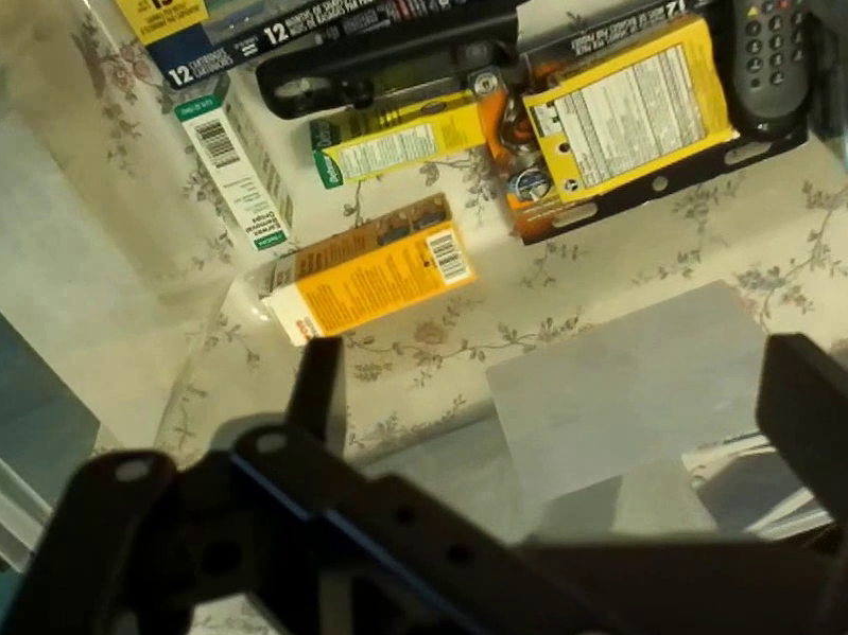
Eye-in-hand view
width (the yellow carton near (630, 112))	4 inches.
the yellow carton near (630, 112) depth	18 inches.
